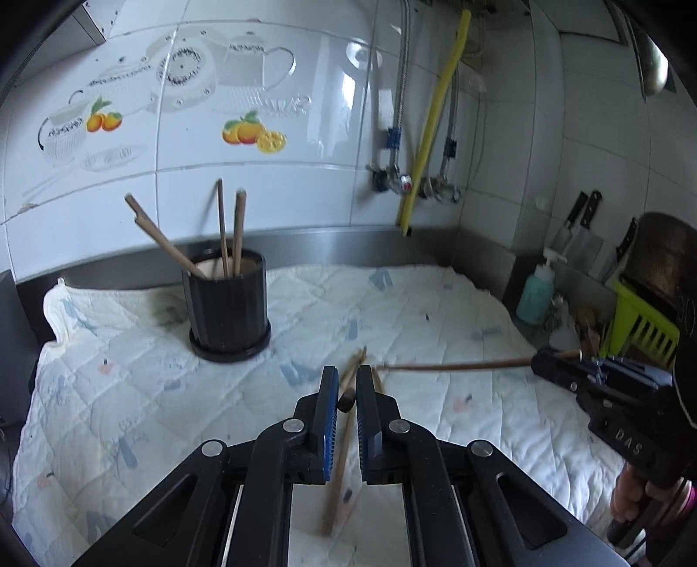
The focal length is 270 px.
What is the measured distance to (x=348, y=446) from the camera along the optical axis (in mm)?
221

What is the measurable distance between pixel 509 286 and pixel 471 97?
474mm

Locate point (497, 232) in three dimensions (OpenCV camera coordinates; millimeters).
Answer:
(349, -165, 545)

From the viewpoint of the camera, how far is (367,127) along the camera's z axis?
40.2cm

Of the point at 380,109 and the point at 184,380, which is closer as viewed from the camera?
the point at 184,380

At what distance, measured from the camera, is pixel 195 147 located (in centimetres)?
28.8

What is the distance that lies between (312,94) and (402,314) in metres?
0.395

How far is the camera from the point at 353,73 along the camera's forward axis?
0.333 metres

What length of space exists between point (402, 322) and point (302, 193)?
0.265m

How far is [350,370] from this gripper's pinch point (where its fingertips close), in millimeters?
190

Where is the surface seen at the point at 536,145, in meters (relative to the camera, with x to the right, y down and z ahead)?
(0.415, -0.349, 0.409)

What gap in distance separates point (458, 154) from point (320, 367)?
1.836ft

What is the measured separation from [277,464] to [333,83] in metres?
0.485

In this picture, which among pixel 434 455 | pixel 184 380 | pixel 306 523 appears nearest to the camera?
pixel 434 455

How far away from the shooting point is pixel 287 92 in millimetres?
309

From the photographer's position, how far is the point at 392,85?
0.374m

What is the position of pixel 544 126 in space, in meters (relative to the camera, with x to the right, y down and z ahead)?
(0.459, -0.413, 0.396)

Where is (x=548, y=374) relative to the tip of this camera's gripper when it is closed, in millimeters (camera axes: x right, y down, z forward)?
(137, 14, 11)

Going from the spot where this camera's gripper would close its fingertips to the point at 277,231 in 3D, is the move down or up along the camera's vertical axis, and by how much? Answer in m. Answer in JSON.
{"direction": "up", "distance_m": 0.147}

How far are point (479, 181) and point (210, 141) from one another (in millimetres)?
583

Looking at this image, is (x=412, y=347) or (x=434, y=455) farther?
(x=412, y=347)

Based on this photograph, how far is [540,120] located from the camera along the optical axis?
1.251 ft

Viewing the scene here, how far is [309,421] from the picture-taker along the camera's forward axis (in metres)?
0.085

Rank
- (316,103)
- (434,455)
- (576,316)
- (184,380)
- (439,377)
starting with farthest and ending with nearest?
(576,316)
(316,103)
(439,377)
(184,380)
(434,455)

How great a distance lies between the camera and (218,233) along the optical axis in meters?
0.371

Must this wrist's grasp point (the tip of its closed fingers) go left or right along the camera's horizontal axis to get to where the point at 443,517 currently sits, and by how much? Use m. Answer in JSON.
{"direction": "right", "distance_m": 0.021}
